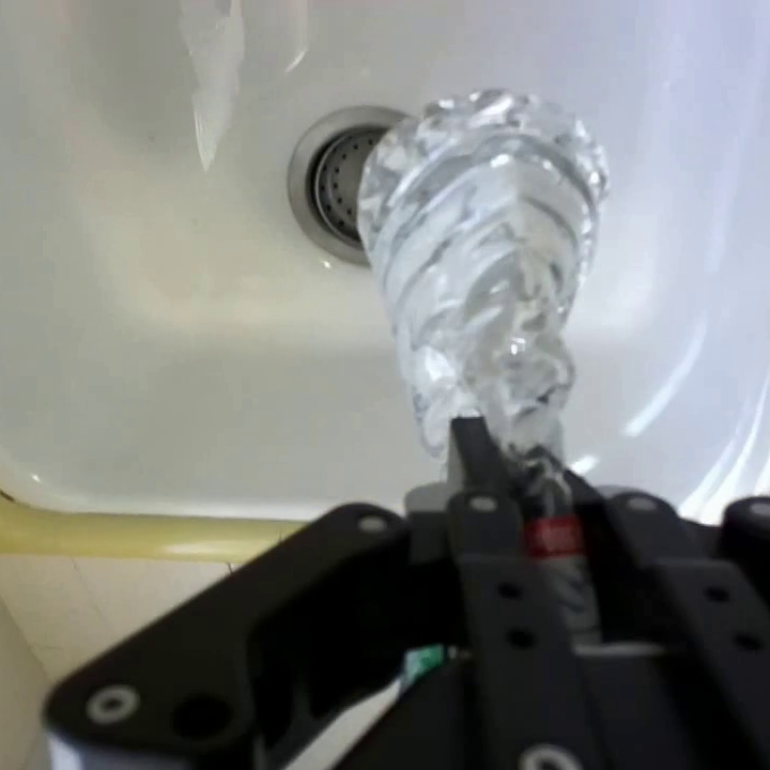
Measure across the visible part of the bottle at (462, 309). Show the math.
Actual size: about 8.3 cm
Endpoints: (438, 456), (500, 90)
Apparent size = sqrt((500 - 438)^2 + (456 - 90)^2) = 371 px
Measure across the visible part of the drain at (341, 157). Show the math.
Actual size: about 9.7 cm
Endpoints: (320, 245), (354, 108)
Apparent size = sqrt((354 - 320)^2 + (245 - 108)^2) = 141 px
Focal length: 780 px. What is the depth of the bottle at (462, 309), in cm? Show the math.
Distance = focal length * actual size / apparent size = 780 * 8.3 / 371 = 17.5 cm
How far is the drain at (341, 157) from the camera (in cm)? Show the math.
Distance = focal length * actual size / apparent size = 780 * 9.7 / 141 = 53.7 cm
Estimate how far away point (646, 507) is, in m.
0.128
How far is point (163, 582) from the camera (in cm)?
51.8
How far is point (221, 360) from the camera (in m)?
0.583
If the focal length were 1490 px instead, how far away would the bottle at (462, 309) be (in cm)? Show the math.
Distance = focal length * actual size / apparent size = 1490 * 8.3 / 371 = 33.3 cm
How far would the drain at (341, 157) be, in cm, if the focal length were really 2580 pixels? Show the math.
Distance = focal length * actual size / apparent size = 2580 * 9.7 / 141 = 177.5 cm
